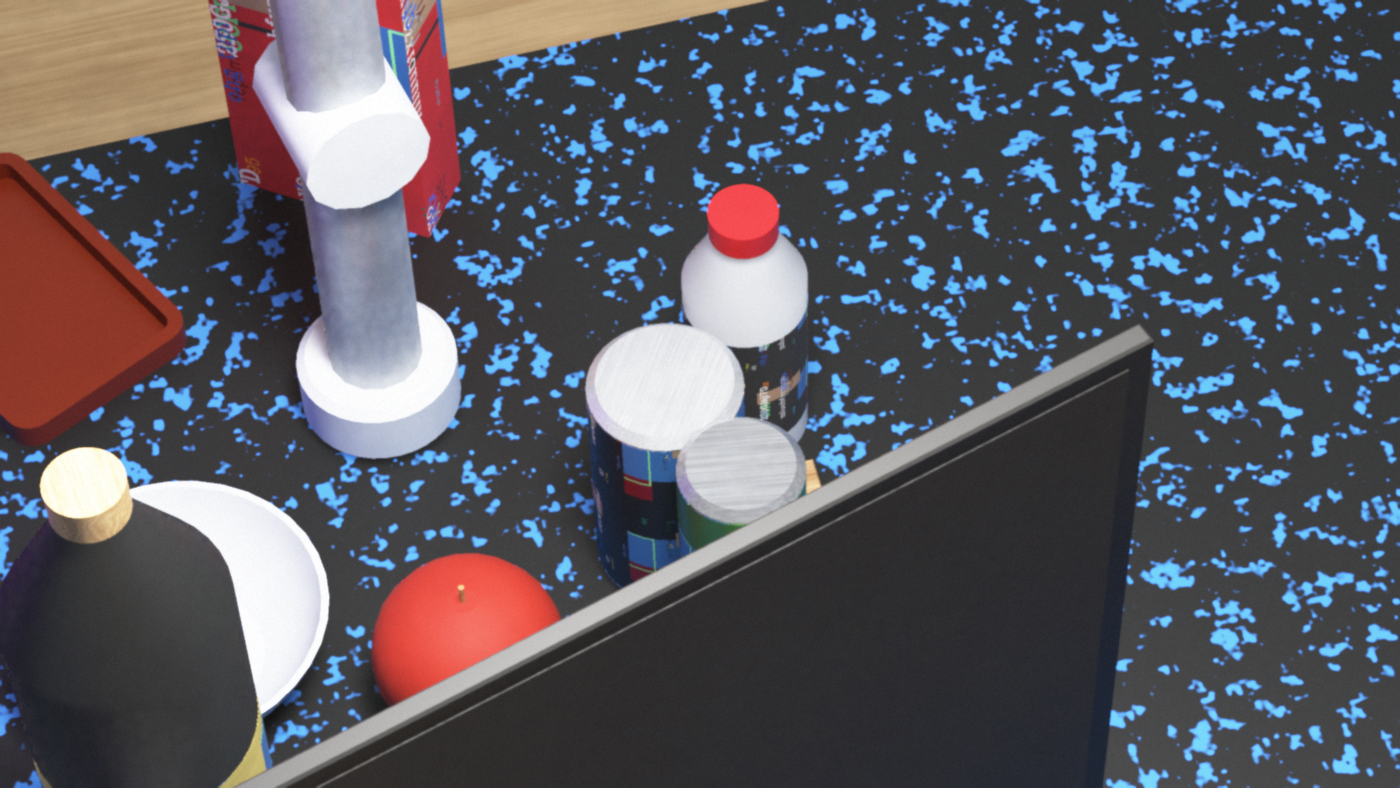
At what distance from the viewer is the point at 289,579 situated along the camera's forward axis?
1.715 meters

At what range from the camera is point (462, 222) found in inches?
73.18

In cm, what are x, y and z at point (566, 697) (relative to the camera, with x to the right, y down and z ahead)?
(-4.0, 9.1, 118.8)

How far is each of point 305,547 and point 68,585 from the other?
0.973 ft

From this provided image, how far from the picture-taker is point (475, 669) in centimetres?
116.1

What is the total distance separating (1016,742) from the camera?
137.6cm

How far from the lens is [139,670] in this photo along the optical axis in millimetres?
1425

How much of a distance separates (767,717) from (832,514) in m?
0.097

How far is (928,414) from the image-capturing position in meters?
1.787

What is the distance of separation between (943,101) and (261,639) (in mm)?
431

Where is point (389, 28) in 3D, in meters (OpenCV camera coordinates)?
(-0.136, -0.160, 1.739)

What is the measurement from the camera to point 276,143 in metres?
1.839

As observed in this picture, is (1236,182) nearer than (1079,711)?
No

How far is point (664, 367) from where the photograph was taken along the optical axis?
1653 mm

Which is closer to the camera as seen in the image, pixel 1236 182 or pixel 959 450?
pixel 959 450

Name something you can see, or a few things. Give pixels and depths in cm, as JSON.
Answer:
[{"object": "can", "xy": [649, 435], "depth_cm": 163.3}]

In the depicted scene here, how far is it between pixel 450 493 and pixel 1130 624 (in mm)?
306

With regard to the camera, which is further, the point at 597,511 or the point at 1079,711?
the point at 597,511
